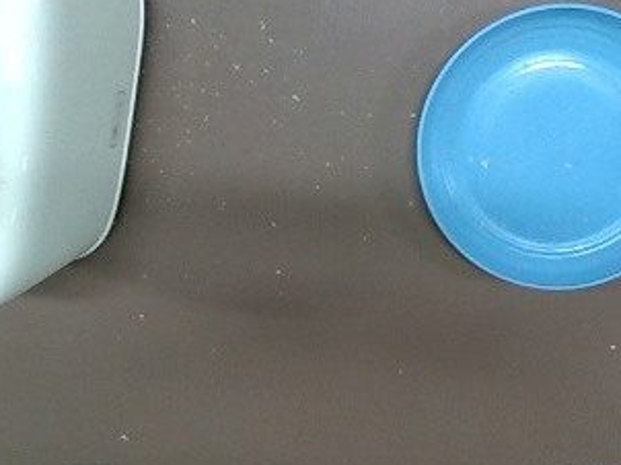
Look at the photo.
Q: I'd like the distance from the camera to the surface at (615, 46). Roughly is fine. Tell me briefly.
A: Roughly 52 centimetres.
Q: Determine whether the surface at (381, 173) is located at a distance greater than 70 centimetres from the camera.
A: nope
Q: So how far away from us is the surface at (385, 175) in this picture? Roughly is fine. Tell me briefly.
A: Maybe 57 centimetres.
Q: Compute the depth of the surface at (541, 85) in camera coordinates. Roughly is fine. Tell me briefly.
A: Somewhere near 54 centimetres.
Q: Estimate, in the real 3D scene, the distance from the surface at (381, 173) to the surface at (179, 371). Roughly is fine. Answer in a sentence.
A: That's roughly 22 centimetres.
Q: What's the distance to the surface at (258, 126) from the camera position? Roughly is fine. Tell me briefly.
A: 57 centimetres, roughly.
